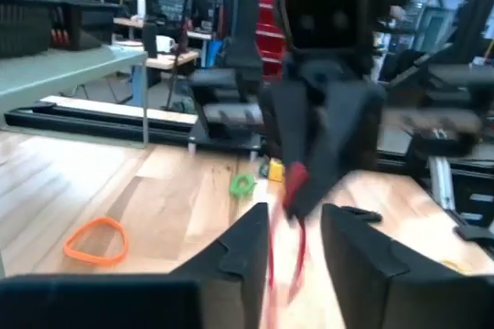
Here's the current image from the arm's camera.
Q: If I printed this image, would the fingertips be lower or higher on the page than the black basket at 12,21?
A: lower
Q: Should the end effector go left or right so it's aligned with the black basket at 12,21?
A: left
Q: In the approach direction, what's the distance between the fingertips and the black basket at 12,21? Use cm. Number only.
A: 18.8
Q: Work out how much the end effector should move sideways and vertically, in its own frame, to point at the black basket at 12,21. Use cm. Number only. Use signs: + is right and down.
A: -23.6, -8.8
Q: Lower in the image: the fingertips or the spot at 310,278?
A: the spot at 310,278
